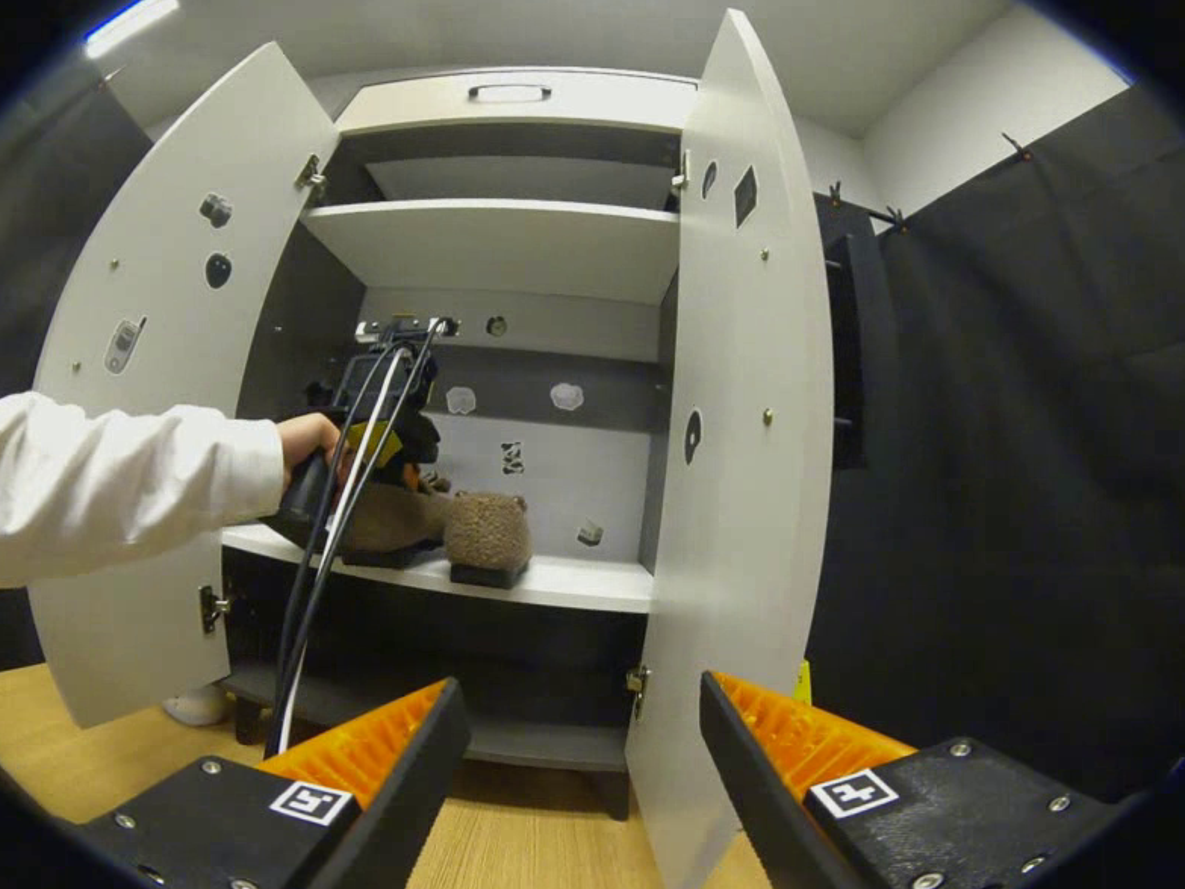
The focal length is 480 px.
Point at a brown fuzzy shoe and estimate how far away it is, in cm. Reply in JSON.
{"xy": [489, 542], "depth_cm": 42.1}
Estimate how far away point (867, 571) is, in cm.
78.4
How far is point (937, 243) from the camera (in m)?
0.78
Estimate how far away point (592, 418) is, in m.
0.77
